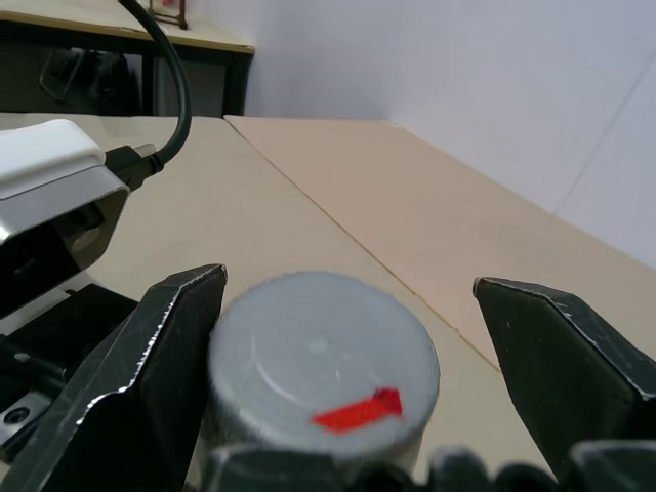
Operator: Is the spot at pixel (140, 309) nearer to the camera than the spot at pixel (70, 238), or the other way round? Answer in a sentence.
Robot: Measured from the camera, the closer of the spot at pixel (70, 238) and the spot at pixel (140, 309) is the spot at pixel (140, 309).
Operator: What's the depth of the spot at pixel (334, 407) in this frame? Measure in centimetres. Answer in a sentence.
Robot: The camera is separated from the spot at pixel (334, 407) by 6.5 centimetres.
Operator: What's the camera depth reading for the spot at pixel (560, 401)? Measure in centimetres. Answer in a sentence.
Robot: The camera is separated from the spot at pixel (560, 401) by 6.9 centimetres.
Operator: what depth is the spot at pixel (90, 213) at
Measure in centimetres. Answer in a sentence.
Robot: The photo places the spot at pixel (90, 213) at a depth of 11.2 centimetres.
